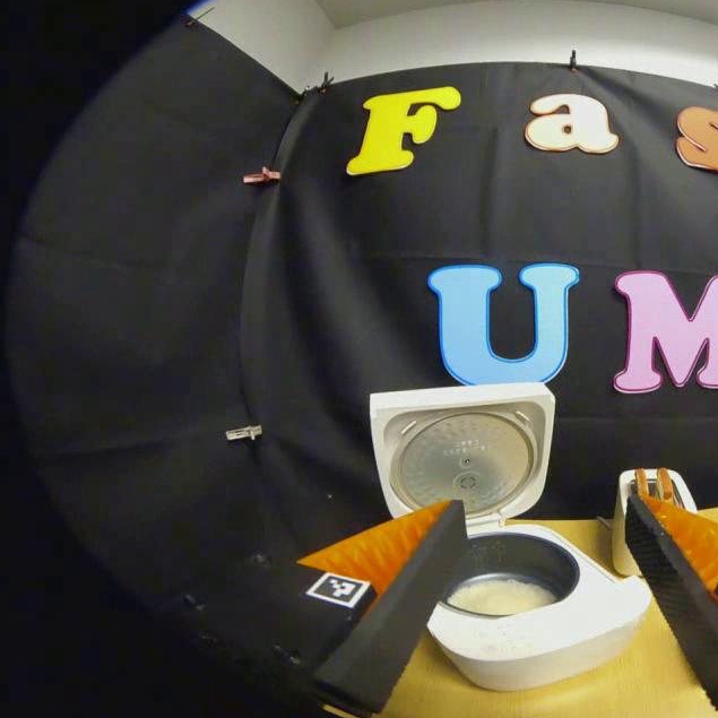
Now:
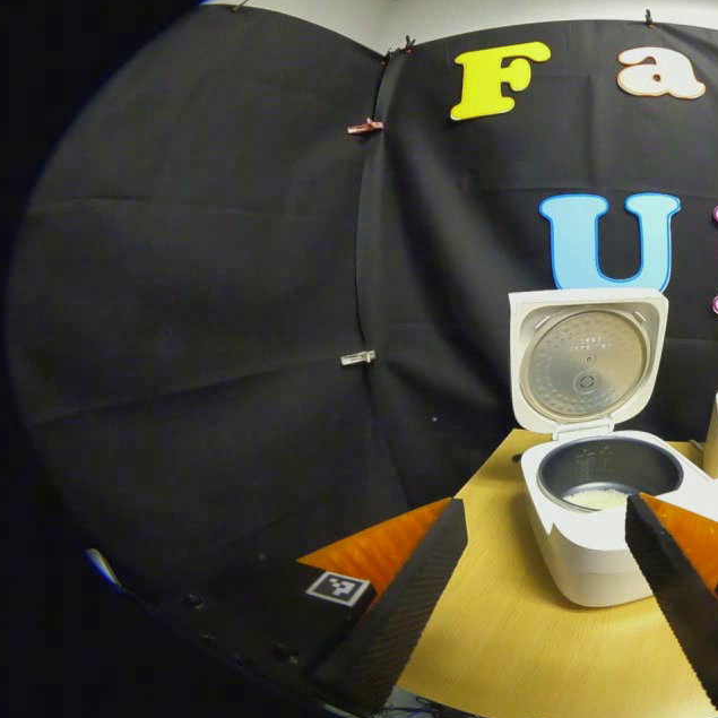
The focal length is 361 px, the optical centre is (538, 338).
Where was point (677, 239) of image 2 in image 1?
[575, 313]
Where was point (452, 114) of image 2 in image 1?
[349, 168]
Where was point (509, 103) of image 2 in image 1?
[408, 157]
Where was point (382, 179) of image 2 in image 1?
[272, 238]
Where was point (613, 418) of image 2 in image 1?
[503, 514]
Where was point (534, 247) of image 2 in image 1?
[422, 322]
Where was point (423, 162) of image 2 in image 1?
[315, 221]
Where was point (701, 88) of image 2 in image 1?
[613, 141]
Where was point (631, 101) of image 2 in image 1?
[536, 156]
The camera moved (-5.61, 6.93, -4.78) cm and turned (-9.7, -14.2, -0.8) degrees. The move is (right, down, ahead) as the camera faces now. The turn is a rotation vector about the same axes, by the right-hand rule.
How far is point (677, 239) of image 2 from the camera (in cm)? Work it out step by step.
Same point in image 1: (575, 313)
Lens distortion: too large to triangulate
Depth ≈ 76.9 cm
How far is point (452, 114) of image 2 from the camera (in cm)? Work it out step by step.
Same point in image 1: (349, 168)
Lens distortion: too large to triangulate
Depth ≈ 80.7 cm
